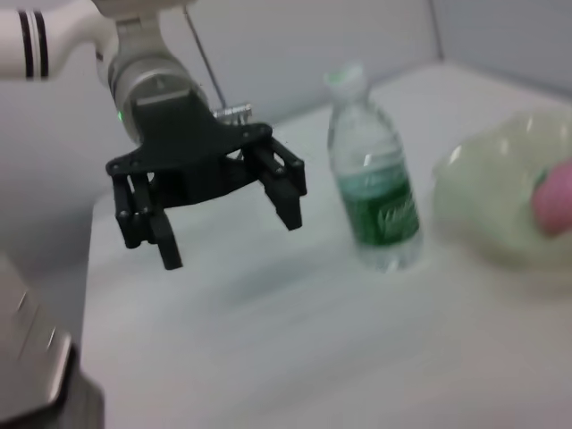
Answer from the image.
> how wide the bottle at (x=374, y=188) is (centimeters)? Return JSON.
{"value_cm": 5.8}
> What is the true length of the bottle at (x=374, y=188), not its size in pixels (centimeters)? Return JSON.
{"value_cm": 17.7}
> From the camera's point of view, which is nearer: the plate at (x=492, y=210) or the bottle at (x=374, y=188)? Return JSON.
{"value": "bottle"}
